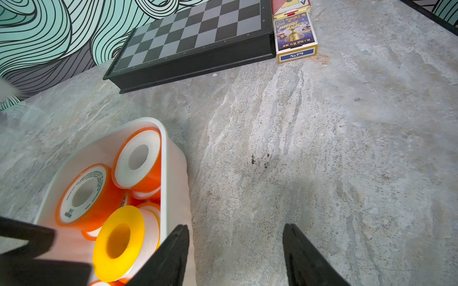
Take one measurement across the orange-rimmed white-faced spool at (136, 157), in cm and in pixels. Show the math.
Physical span ≈ 7.6 cm
Endpoints: (135, 197), (137, 131)
Apparent span = √((137 - 135)² + (197 - 131)²) = 66 px
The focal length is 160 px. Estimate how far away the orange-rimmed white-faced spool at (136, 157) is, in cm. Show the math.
Depth = focal length · physical span / apparent span = 160 · 7.6 / 66 = 18.4 cm
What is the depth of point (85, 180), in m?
0.20
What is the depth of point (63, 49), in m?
0.46
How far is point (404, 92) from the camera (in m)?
0.18
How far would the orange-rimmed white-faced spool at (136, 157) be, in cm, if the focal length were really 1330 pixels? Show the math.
Depth = focal length · physical span / apparent span = 1330 · 7.6 / 66 = 153.2 cm
